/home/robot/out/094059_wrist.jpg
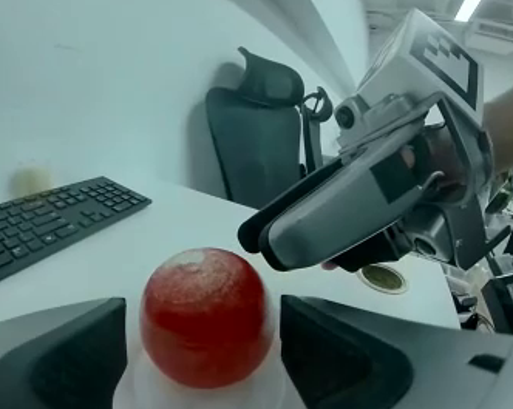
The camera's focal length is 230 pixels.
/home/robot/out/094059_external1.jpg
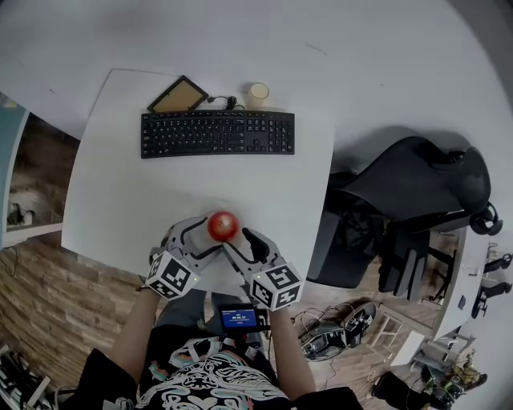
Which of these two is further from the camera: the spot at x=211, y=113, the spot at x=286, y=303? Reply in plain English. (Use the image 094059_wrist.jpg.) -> The spot at x=211, y=113, it's more distant.
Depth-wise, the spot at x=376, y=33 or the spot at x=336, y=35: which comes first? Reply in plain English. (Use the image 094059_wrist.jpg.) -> The spot at x=336, y=35, by the look of it.
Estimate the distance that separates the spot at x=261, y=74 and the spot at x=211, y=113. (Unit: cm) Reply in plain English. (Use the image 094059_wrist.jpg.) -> Straight line: 25.0 centimeters.
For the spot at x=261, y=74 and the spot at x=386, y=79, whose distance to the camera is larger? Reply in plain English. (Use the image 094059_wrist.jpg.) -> Probably the spot at x=261, y=74.
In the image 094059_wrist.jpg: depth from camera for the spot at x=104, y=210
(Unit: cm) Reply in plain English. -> The spot at x=104, y=210 sits about 29.3 centimeters away.
